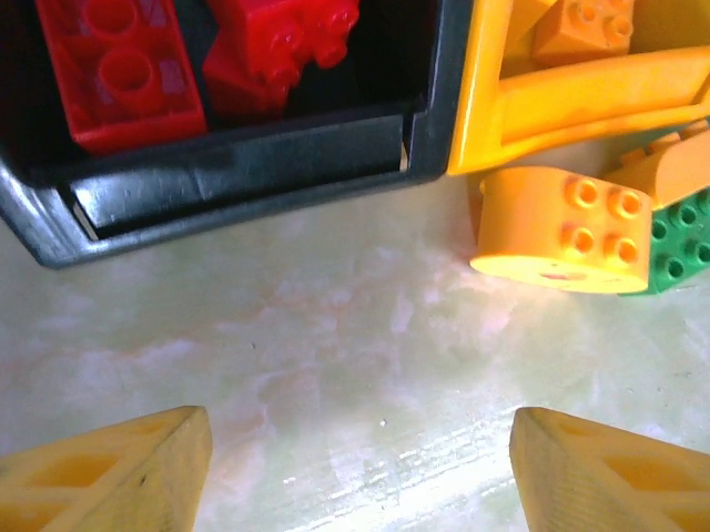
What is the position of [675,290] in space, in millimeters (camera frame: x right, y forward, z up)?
(142, 192, -11)

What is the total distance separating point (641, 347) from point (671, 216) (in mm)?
56

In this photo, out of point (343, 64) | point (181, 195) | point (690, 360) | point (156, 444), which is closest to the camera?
point (156, 444)

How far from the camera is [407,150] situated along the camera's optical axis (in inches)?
5.08

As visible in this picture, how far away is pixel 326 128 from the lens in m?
0.119

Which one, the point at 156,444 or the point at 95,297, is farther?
the point at 95,297

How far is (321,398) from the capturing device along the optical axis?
0.154m

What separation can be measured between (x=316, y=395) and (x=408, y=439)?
3.8 cm

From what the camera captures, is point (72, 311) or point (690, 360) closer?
point (72, 311)

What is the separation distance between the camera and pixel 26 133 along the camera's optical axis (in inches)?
4.00

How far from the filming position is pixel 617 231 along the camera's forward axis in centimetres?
14.2

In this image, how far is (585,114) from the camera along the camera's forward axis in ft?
0.485

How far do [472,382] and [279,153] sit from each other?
111mm

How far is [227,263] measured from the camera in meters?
0.153

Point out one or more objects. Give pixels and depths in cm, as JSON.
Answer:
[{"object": "worktop", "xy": [355, 331], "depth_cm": 16.0}]

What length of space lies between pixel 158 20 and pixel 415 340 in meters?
0.130

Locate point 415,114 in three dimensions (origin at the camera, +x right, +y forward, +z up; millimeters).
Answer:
(17, 122, 42)

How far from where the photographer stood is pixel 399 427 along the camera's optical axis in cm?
15.9
